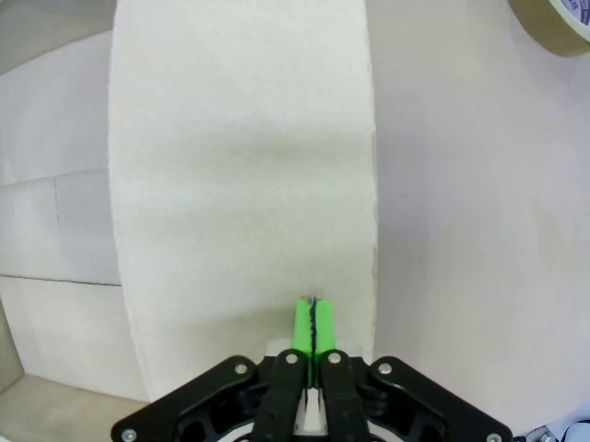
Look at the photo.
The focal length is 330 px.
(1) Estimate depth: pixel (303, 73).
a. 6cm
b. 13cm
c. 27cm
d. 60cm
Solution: b.
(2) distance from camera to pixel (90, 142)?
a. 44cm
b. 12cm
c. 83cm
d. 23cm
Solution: d.
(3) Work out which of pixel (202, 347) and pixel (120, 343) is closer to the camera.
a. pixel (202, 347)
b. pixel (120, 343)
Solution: a.
